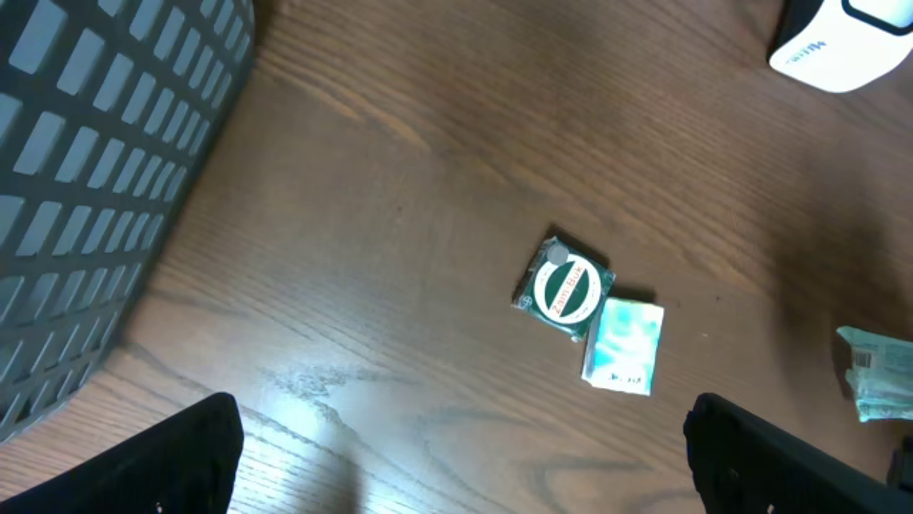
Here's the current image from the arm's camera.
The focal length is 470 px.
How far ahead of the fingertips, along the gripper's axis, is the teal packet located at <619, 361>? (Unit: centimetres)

23.1 cm.

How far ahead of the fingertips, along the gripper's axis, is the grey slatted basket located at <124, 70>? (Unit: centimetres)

15.6 cm.

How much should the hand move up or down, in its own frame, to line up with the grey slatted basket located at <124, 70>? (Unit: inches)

2.2 in up.

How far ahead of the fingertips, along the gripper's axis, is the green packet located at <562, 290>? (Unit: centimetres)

25.7 cm.

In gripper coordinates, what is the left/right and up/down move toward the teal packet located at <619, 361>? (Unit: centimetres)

13.0 cm to the right, 17.0 cm down.

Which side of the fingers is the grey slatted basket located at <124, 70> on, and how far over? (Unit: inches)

6.1 in to the left.

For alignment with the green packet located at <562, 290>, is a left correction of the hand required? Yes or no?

No.

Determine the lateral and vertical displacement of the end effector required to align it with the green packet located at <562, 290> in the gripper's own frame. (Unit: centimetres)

8.3 cm to the right, 11.8 cm down.

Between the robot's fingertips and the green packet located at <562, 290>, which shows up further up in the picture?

The green packet located at <562, 290>.

